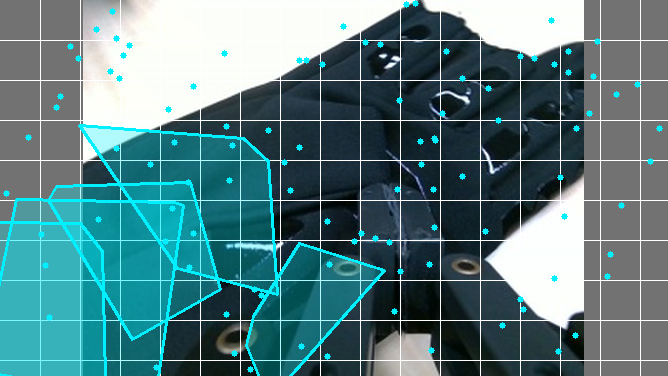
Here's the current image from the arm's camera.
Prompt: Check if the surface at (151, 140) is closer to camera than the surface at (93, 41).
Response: yes

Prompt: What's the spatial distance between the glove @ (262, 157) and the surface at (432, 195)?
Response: Close to 2.1 in.

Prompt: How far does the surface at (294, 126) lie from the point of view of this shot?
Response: Depth: 4.4 in.

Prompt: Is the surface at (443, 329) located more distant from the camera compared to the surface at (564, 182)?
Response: no

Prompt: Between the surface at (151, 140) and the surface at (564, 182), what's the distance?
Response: Around 5.4 in, point to point.

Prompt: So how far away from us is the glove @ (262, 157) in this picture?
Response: It's about 4.2 in away.

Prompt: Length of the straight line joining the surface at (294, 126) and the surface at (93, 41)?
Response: About 4.6 in.

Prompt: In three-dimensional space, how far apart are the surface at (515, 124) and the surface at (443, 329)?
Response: approx 3.1 in

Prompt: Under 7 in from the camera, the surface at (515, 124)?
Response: yes

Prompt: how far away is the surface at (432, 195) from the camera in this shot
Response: That's 3.9 in.

